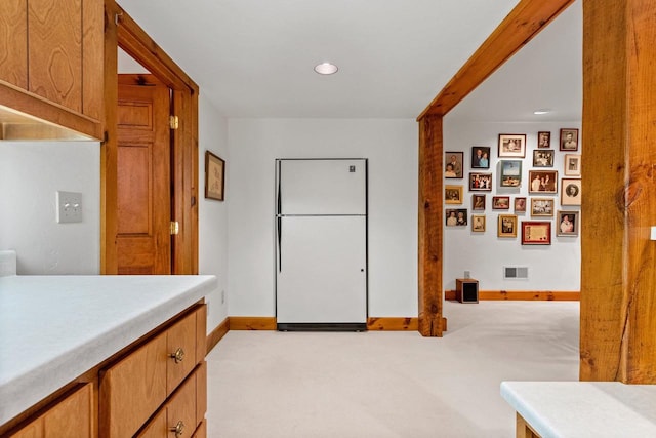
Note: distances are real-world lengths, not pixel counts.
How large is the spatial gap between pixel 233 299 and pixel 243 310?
6.3 inches

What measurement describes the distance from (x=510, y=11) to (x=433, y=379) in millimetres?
2314

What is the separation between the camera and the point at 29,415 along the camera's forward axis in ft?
1.65

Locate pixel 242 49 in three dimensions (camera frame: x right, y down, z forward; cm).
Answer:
(-53, -105, 225)

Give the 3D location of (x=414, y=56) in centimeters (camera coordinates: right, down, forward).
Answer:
(56, -105, 235)

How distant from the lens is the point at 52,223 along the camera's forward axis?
1432 millimetres

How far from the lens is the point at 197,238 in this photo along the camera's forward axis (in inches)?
112

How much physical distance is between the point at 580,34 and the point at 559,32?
150mm

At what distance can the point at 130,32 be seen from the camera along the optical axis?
1889 mm

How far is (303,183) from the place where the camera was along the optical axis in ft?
12.4

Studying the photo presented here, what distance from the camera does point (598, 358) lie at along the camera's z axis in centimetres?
117

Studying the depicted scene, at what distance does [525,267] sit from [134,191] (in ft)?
16.1

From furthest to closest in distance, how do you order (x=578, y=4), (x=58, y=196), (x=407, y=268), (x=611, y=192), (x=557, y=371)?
(x=407, y=268), (x=557, y=371), (x=578, y=4), (x=58, y=196), (x=611, y=192)

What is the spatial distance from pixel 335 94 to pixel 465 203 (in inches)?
113

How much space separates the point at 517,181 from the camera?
5066 mm

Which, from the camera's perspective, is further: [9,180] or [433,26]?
[433,26]

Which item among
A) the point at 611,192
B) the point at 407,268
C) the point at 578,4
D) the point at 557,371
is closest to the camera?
the point at 611,192

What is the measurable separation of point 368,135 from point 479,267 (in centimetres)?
261

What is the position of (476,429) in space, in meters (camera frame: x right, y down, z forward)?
(0.80, 1.13, 1.95)

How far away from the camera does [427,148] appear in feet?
11.8

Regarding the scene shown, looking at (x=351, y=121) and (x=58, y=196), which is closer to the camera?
(x=58, y=196)

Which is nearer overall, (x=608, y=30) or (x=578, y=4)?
(x=608, y=30)

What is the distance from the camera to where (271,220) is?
3.86 metres
